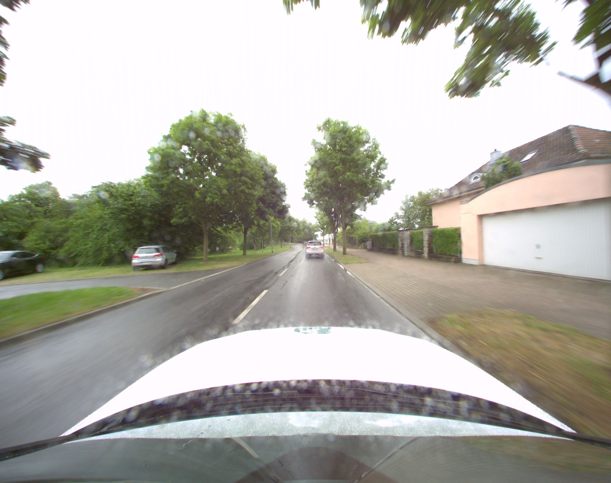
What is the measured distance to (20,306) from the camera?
5688mm

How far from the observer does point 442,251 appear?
44.7ft

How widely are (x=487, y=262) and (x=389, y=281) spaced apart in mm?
6065

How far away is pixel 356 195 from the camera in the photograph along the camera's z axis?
18.5 metres

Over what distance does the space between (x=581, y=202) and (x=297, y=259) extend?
15946 millimetres

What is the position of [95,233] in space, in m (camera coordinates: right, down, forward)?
(-15.67, -0.48, 16.68)

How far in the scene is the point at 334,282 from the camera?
8.34 metres

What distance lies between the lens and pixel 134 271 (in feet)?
45.3

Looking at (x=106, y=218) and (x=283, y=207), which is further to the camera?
(x=283, y=207)

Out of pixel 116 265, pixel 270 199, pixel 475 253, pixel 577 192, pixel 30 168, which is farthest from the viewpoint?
pixel 270 199

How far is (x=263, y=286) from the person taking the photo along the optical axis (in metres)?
7.82

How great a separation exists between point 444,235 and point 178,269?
15.8 meters

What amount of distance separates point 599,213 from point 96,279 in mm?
19873

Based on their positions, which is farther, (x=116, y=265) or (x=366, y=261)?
(x=116, y=265)

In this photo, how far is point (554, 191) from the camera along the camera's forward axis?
756 cm

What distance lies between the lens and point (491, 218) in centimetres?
1035

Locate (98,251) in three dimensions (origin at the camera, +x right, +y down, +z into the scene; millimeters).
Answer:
(-16497, 895, 17881)

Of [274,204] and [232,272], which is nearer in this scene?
[232,272]

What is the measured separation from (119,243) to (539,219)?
23.7 meters

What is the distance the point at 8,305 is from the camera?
575cm

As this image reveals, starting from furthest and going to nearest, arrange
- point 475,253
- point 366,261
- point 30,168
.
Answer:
point 366,261, point 475,253, point 30,168

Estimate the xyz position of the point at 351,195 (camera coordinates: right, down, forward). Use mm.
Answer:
(3733, -3969, 20498)

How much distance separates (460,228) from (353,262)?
6157 mm
